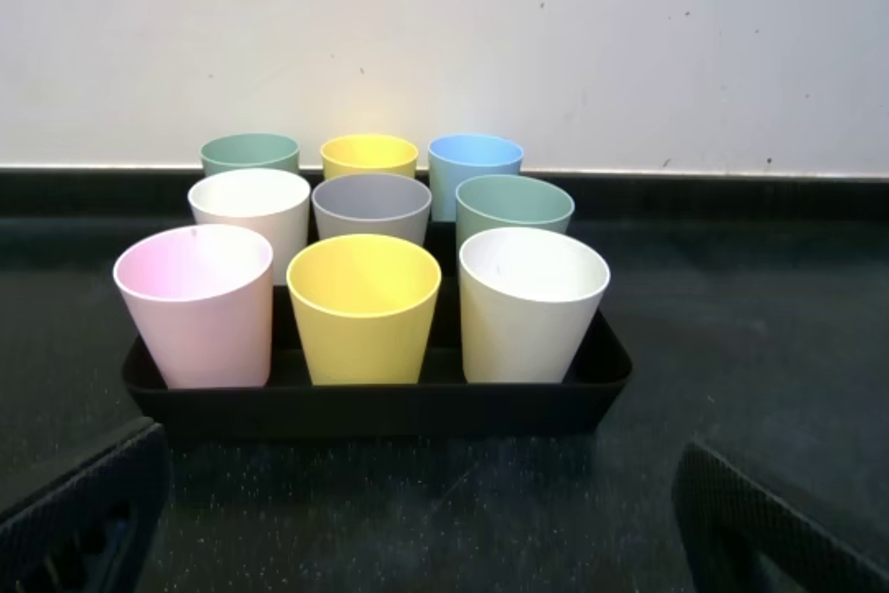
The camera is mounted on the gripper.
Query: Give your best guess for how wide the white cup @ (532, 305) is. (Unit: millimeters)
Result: 66 millimeters
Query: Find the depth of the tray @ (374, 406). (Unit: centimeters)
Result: 26.8 centimeters
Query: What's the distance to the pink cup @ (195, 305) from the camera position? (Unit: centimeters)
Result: 24.7 centimeters
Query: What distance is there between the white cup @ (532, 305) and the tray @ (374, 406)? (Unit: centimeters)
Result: 9.2 centimeters
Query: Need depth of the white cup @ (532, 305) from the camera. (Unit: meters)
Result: 0.247 meters
